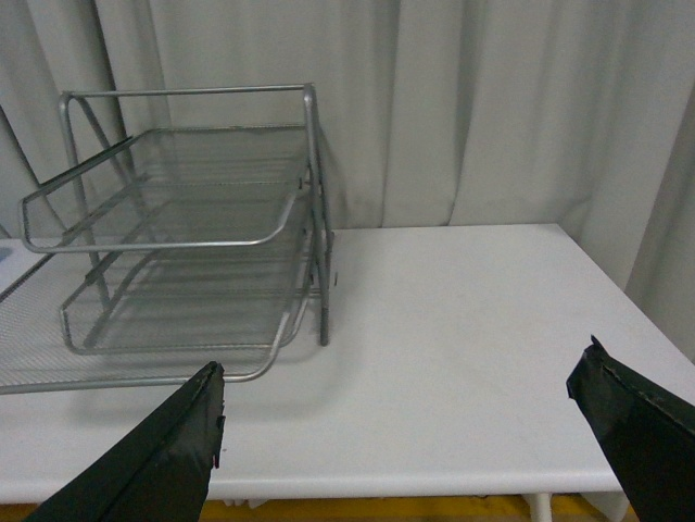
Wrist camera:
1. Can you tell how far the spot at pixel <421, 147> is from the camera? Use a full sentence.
Measured from the camera, the spot at pixel <421, 147> is 666 millimeters away.
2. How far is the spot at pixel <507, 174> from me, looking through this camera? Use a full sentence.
In camera coordinates, the spot at pixel <507, 174> has a depth of 691 millimeters.
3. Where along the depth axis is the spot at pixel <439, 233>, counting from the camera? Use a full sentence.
Measured from the camera, the spot at pixel <439, 233> is 735 millimeters away.
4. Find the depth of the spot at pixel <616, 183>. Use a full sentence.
The depth of the spot at pixel <616, 183> is 648 millimeters.
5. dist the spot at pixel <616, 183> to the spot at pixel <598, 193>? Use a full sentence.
The 3D distance between the spot at pixel <616, 183> and the spot at pixel <598, 193> comes to 36 millimeters.
